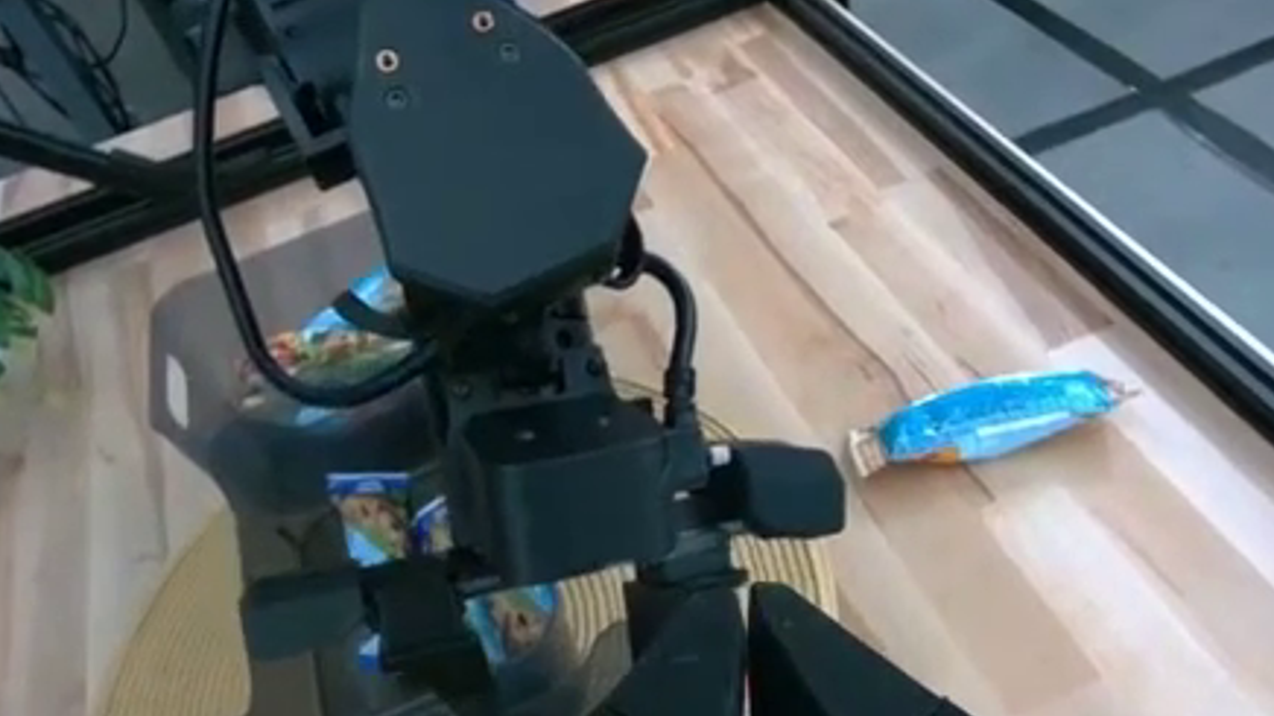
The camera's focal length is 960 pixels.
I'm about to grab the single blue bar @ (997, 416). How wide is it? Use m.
0.037 meters
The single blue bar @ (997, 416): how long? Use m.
0.140 meters
